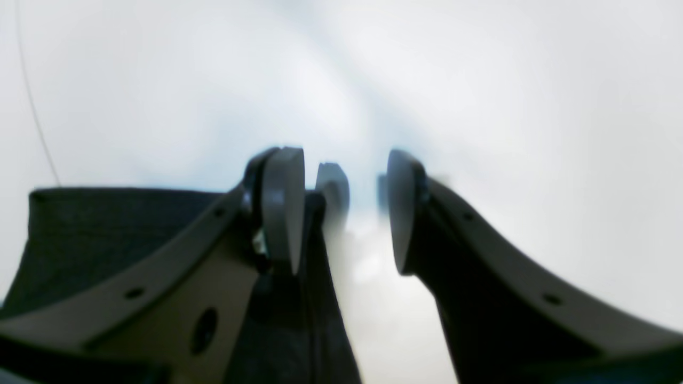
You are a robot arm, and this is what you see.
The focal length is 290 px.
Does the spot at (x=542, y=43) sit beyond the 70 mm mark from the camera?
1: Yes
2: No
1
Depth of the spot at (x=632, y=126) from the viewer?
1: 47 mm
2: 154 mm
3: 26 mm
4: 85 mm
2
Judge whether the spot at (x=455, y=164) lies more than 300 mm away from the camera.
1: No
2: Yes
1
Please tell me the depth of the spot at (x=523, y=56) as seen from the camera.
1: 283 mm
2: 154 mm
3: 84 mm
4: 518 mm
2
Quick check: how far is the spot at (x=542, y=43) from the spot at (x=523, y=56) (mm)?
11 mm
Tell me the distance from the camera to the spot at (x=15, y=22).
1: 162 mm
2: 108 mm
1
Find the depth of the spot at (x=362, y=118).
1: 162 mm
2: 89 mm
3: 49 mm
1
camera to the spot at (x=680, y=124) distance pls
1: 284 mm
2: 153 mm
2
